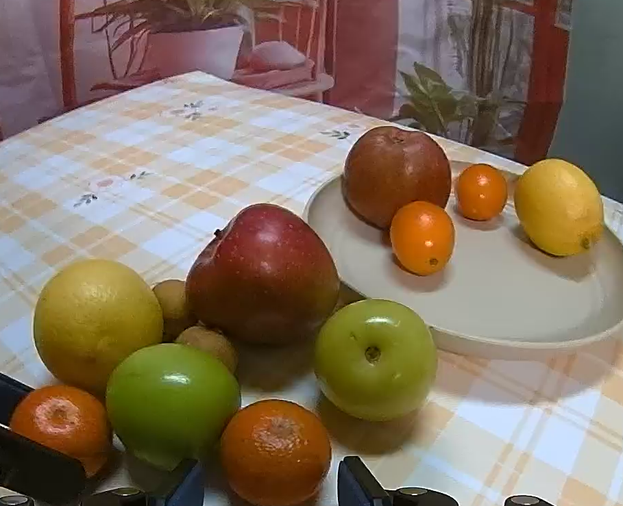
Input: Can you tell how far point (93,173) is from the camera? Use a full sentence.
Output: The depth of point (93,173) is 16.1 in.
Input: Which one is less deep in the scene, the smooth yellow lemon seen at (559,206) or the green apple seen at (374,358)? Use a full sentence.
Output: Weighing the smooth yellow lemon seen at (559,206) against the green apple seen at (374,358) for camera distance, the nearer is the green apple.
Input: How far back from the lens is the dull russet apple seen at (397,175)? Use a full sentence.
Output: The scene depth at the dull russet apple seen at (397,175) is 11.3 in.
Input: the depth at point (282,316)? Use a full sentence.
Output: In this image, the depth of point (282,316) is roughly 8.0 in.
